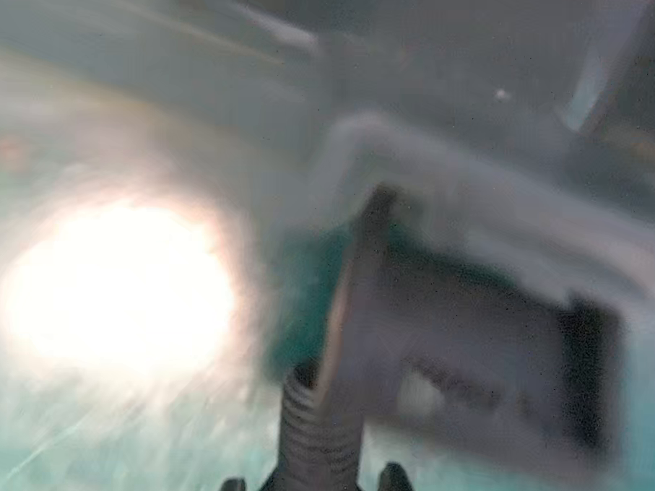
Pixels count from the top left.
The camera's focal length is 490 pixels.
Question: What's the camera's distance to point 120,378 in m? A rough figure will do. Number only.
Answer: 0.10

Question: What's the camera's distance to point 82,327 in m? A rough figure will do. Number only.
Answer: 0.10

Question: What's the camera's distance to point 570,64 in m? A rough figure will do. Number only.
Answer: 0.08

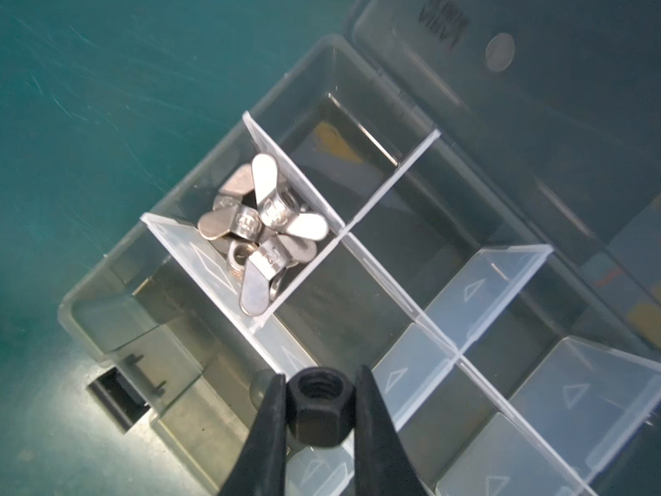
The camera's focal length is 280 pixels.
Question: What's the camera's distance to the organizer box at 90,322 in m? A rough figure will do. Number only.
Answer: 0.14

Question: What's the camera's distance to point 221,170 in m? A rough figure will do. Number only.
Answer: 0.15

Question: What's the camera's distance to the black nut at 316,405 in m? A rough figure will do. Number only.
Answer: 0.08

